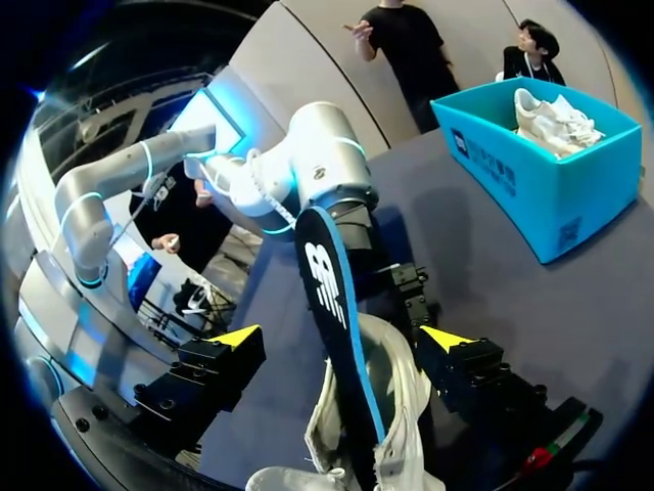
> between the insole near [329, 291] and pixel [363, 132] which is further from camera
pixel [363, 132]
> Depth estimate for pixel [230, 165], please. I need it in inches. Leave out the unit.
16.2
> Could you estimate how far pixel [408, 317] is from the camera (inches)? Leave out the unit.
7.7
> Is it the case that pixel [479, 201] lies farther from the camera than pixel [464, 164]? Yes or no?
No.
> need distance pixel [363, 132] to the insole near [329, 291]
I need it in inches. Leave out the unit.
57.3
